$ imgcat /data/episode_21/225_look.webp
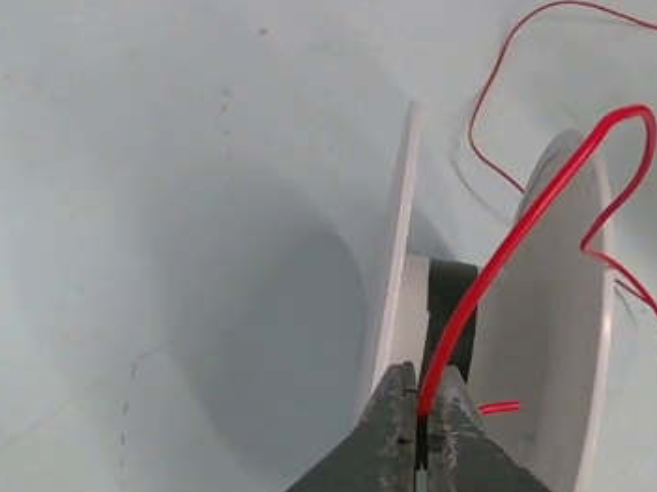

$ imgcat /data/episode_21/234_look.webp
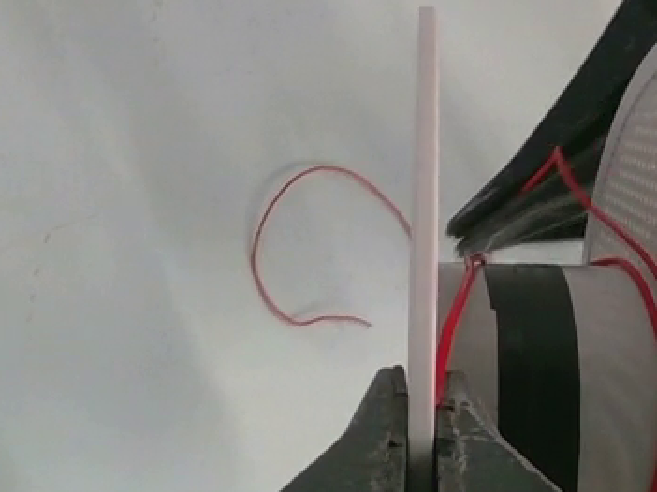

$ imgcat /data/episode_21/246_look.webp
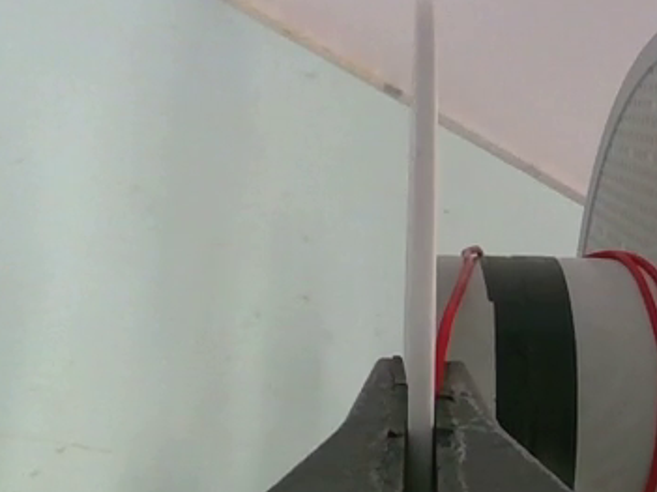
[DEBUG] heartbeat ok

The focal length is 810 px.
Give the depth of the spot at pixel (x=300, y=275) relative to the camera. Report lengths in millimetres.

Roughly 634 mm

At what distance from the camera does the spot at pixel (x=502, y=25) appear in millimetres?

Roughly 747 mm

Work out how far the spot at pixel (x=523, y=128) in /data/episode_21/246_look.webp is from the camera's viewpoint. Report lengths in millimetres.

Roughly 868 mm

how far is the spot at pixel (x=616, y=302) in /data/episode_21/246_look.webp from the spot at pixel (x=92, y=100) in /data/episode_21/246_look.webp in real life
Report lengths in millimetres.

Roughly 485 mm

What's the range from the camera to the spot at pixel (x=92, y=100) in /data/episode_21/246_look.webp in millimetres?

Roughly 589 mm

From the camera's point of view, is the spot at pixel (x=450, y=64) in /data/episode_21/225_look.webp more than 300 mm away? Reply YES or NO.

YES

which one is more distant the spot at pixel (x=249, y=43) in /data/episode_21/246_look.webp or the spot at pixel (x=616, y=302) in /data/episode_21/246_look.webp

The spot at pixel (x=249, y=43) in /data/episode_21/246_look.webp

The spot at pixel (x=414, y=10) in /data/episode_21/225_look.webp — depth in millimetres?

Roughly 512 mm

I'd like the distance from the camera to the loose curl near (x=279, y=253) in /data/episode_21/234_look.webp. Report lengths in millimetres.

Roughly 512 mm

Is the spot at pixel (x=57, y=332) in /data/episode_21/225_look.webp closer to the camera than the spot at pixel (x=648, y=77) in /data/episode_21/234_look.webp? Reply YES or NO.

NO

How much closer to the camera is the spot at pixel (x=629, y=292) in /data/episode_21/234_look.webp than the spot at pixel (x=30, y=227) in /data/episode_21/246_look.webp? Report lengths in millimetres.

345 mm

